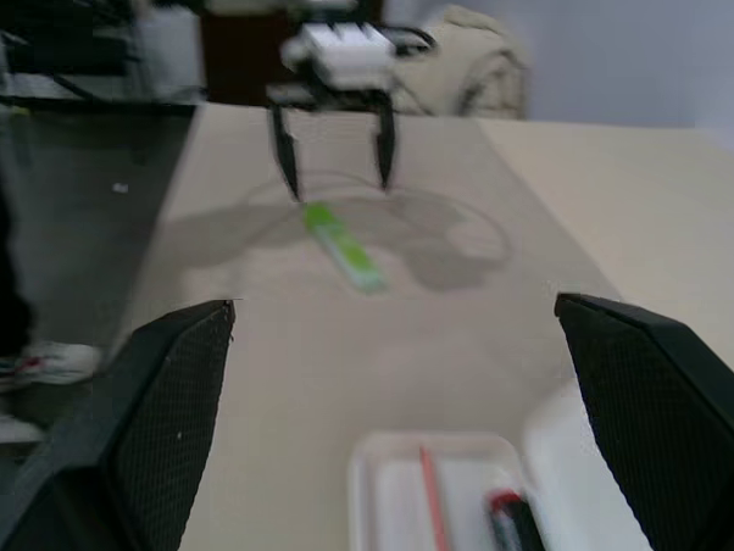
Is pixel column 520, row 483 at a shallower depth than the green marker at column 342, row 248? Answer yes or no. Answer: yes
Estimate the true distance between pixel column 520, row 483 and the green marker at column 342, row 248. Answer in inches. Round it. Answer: 9 inches
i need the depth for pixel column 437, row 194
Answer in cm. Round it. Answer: 52 centimetres
